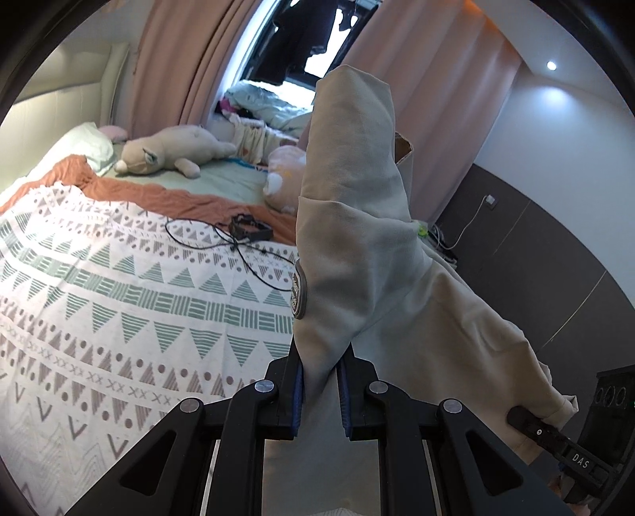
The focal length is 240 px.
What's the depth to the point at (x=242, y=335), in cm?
49.4
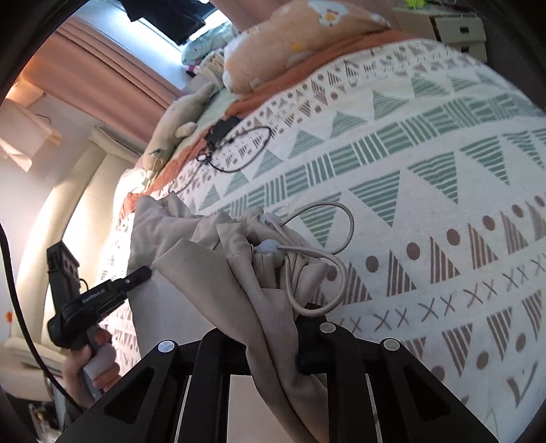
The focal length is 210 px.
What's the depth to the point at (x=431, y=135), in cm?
19.8
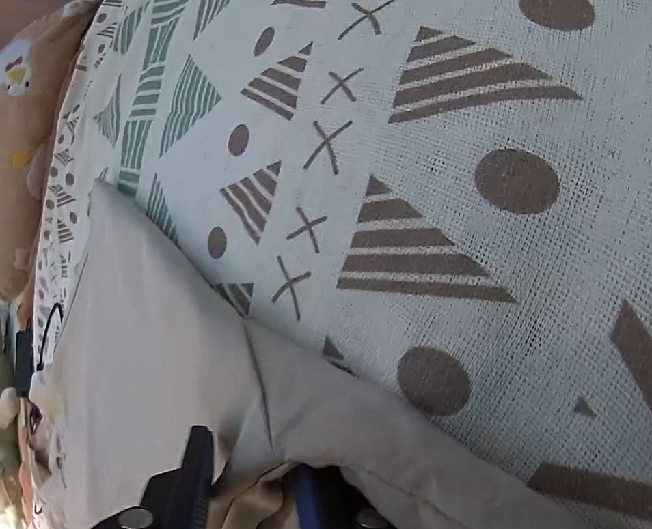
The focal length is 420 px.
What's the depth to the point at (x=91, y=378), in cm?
27.2
